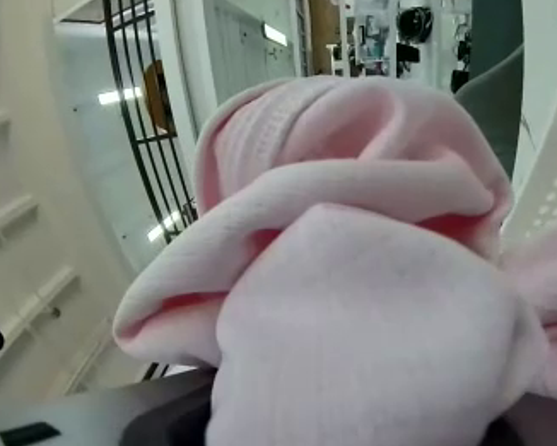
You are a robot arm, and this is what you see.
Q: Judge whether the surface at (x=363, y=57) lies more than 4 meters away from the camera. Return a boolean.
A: false
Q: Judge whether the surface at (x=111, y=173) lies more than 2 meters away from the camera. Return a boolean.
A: true
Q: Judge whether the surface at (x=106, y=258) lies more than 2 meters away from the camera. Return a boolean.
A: true
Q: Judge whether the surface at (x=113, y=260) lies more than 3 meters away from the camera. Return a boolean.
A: true
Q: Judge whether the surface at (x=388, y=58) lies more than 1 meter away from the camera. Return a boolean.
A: true
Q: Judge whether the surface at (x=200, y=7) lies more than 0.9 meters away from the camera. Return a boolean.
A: true
